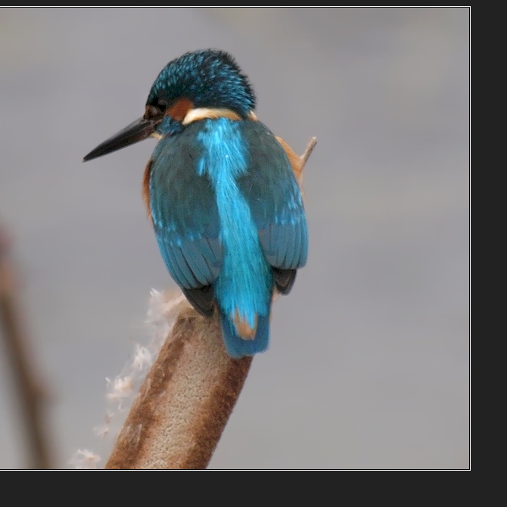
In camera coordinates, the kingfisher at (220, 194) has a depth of 46.9 cm.
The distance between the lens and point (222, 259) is 45.1 cm.
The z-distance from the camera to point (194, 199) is 47.3 cm.
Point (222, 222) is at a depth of 46.2 cm.
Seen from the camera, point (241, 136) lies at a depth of 49.1 cm.
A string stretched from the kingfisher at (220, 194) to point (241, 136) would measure 3.5 cm.
